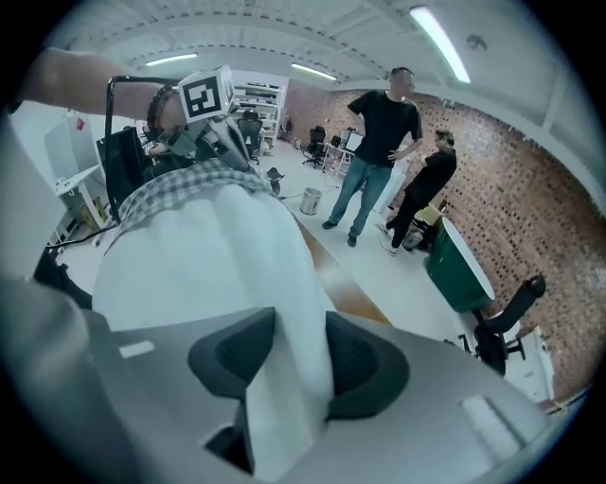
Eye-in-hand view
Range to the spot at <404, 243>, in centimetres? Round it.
207 centimetres or so.

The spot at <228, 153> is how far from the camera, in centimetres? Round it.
22 centimetres or so.

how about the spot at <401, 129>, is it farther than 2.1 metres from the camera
no

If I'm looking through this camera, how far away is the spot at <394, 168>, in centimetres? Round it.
Depth: 230 centimetres.

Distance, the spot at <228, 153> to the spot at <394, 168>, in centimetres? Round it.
Around 303 centimetres, point to point.

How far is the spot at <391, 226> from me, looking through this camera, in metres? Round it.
The spot at <391, 226> sits about 2.05 metres away.

